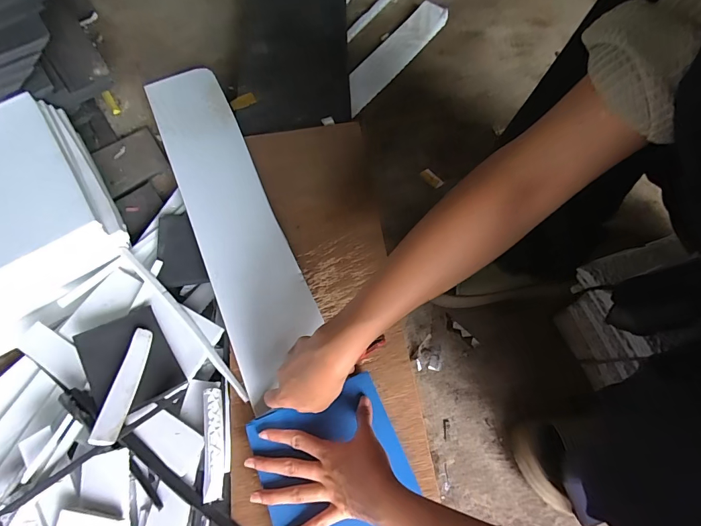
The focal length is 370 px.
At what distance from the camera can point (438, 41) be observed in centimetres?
86.9

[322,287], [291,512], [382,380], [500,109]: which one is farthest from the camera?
[500,109]

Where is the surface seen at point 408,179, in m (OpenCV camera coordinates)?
(0.106, -0.154, 0.688)

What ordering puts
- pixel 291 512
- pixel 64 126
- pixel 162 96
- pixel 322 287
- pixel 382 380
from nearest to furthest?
pixel 291 512
pixel 382 380
pixel 322 287
pixel 64 126
pixel 162 96

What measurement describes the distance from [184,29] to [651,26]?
1130 mm

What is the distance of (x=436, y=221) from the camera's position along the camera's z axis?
11.59 inches

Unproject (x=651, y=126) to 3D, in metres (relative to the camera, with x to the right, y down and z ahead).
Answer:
(0.160, -0.073, 0.199)

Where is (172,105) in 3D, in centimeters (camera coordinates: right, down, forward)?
(-30.6, -27.1, 64.6)

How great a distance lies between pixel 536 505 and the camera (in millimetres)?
458

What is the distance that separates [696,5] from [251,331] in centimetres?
47.2

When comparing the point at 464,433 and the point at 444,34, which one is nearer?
the point at 464,433

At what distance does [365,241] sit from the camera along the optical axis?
549 mm

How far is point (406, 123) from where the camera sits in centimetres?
74.0

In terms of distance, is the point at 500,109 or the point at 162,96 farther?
the point at 500,109

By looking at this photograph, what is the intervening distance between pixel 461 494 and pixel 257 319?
33.7 cm

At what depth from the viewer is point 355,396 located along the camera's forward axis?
1.421ft

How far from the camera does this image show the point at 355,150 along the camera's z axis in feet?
2.154

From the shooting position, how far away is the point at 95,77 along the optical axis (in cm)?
64.0

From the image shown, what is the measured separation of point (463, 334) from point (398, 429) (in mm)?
190

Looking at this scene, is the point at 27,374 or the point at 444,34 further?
the point at 444,34

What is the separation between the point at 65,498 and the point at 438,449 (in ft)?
1.427

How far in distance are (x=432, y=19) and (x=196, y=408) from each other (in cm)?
93.5

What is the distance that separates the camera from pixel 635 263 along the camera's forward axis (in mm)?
493
